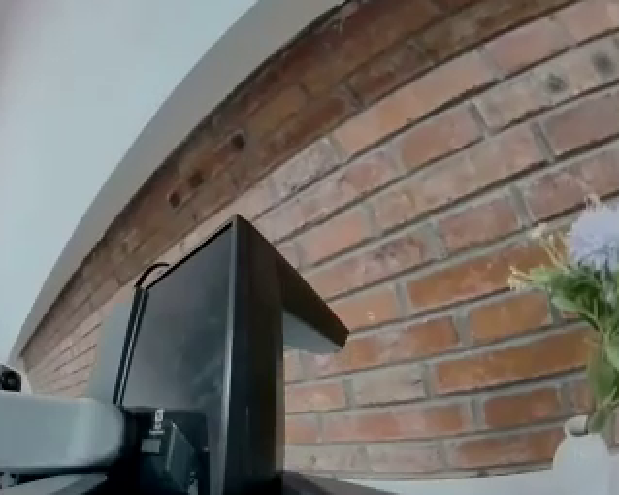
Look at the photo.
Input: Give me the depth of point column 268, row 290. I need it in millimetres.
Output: around 121 mm
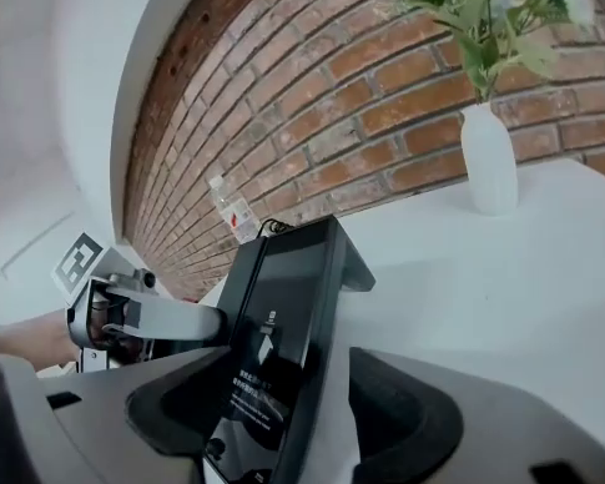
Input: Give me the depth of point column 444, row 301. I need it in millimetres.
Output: around 175 mm
